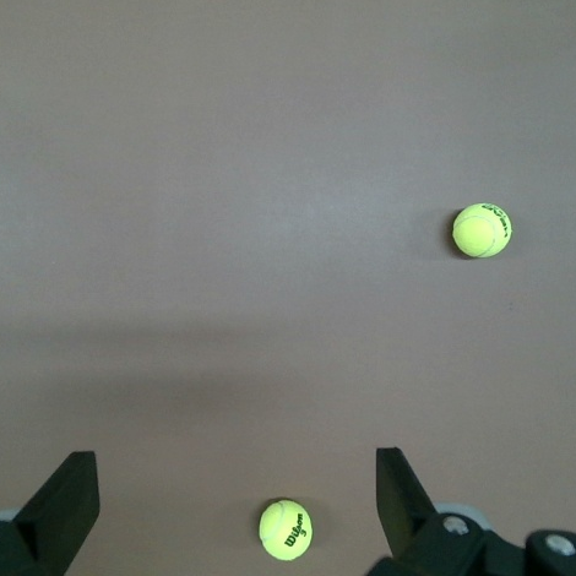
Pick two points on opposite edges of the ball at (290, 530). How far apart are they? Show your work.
Actual size ≈ 6.6 cm
Endpoints: (259, 530), (311, 530)
Apparent size = 311 − 259 = 52 px
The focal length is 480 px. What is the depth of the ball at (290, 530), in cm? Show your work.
Distance = focal length × actual size ÷ apparent size = 480 × 6.6 ÷ 52 = 60.9 cm
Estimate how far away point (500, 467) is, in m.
0.633
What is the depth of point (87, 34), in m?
0.597
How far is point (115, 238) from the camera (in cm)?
61.2
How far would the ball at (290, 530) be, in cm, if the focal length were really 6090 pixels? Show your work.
Distance = focal length × actual size ÷ apparent size = 6090 × 6.6 ÷ 52 = 773.0 cm
